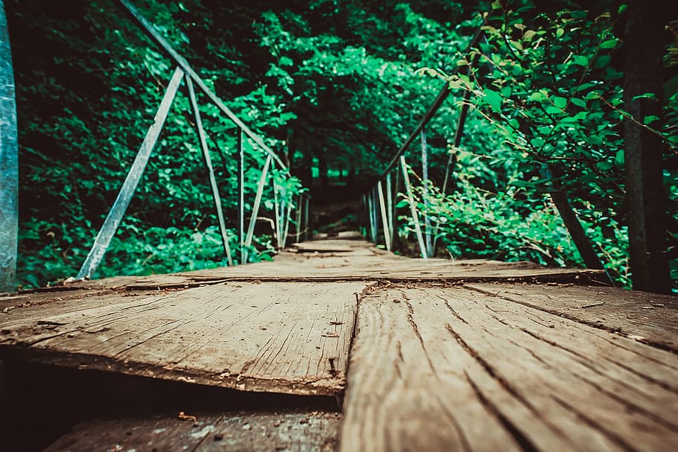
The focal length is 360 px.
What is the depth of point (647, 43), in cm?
106.4
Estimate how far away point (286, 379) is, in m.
0.681
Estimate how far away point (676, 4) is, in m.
1.050
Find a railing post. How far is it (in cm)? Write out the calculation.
Position in the image: (131, 181)
Edges: (83, 278), (182, 71)
Size in pixels = sqrt((182 - 83)^2 + (278 - 71)^2) = 229 px
Real size: about 95.0 cm
Distance from the camera = focal length * real size / size in pixels = 360 * 95.0 / 229 = 149.3 cm
